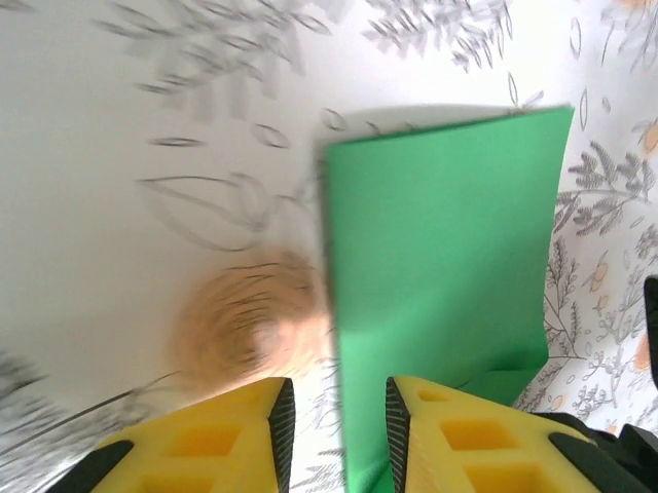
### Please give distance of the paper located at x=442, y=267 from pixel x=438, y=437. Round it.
0.07 m or so.

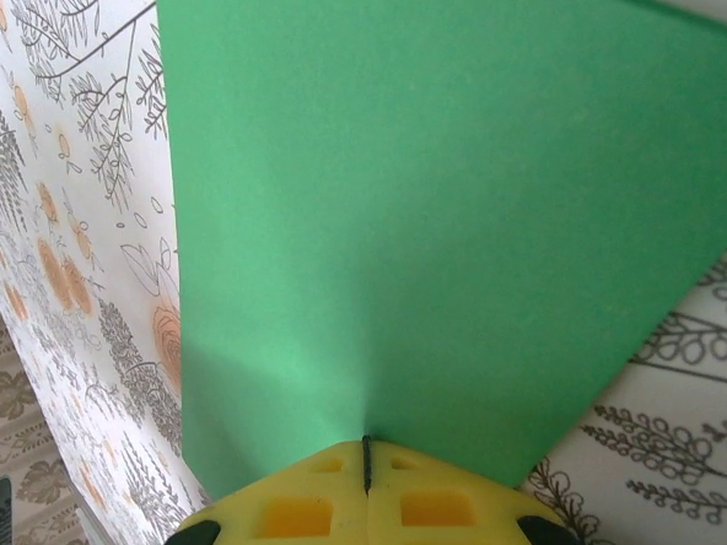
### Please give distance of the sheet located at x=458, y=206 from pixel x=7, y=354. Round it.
0.73 m or so.

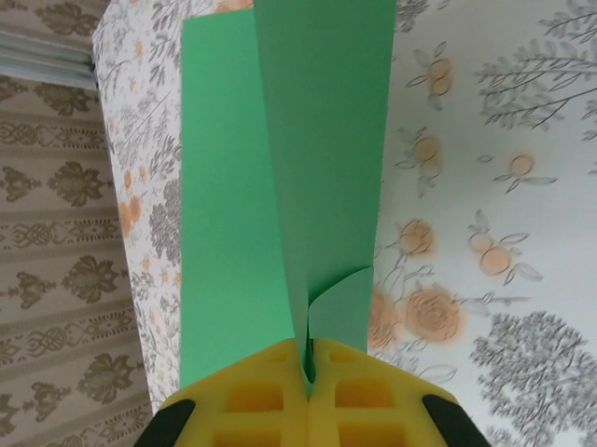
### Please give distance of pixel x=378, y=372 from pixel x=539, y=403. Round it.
0.13 m or so.

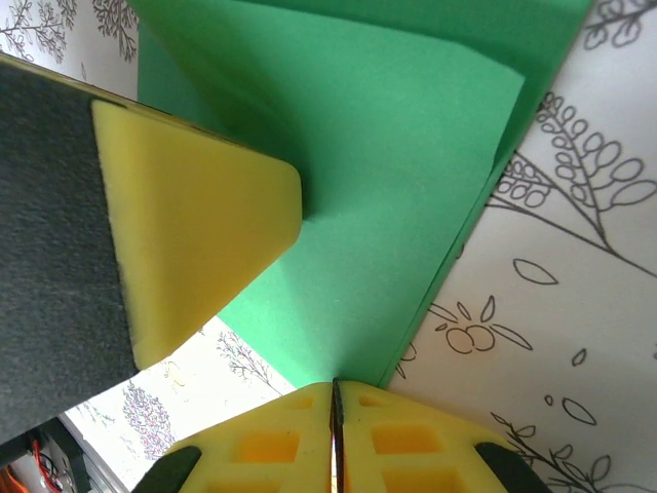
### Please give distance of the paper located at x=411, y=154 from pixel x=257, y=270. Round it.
0.03 m or so.

